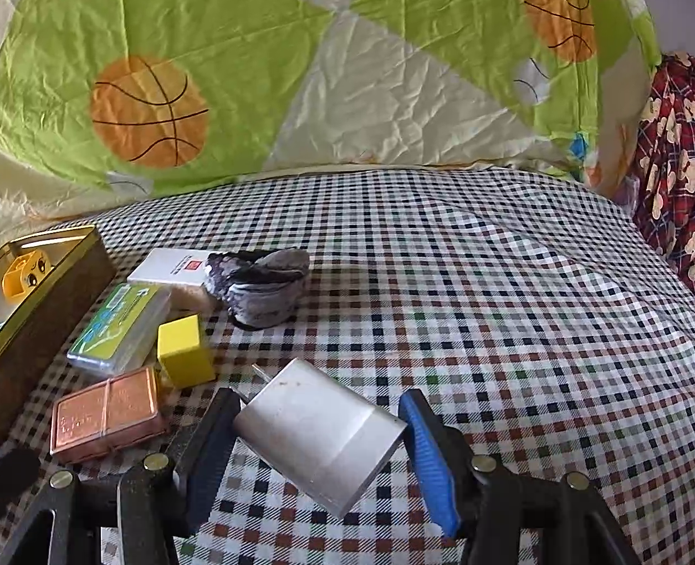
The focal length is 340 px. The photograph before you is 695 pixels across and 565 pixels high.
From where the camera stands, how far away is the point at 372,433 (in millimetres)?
96

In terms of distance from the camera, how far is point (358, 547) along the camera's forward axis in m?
0.106

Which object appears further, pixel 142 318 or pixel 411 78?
pixel 411 78

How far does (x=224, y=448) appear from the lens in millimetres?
89

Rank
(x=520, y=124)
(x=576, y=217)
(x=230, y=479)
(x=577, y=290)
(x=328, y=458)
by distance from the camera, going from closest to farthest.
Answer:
(x=328, y=458), (x=230, y=479), (x=577, y=290), (x=576, y=217), (x=520, y=124)

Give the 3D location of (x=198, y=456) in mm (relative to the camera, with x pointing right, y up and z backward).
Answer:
(-38, -45, -73)

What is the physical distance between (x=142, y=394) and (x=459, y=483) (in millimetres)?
157

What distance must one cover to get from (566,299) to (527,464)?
0.144 meters

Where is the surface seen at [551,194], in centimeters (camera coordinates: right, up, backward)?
(24.4, 10.7, -34.5)

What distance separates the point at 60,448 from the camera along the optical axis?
113mm

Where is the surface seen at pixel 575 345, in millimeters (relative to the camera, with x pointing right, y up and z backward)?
(152, -38, -186)

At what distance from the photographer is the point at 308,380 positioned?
0.364 ft

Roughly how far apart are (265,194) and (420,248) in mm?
205

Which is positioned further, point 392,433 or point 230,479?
point 230,479

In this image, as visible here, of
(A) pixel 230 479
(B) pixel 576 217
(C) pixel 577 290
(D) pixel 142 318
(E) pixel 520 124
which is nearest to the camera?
(A) pixel 230 479

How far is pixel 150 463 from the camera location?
66 mm

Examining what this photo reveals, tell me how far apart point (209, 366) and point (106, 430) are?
68 mm

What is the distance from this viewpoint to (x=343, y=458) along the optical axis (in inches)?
3.56

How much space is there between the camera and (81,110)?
0.288m

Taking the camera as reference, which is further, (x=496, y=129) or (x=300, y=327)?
(x=496, y=129)

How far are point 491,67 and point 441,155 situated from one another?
14.2cm

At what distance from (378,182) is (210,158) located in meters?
0.205

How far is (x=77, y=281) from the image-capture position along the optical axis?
0.721 feet
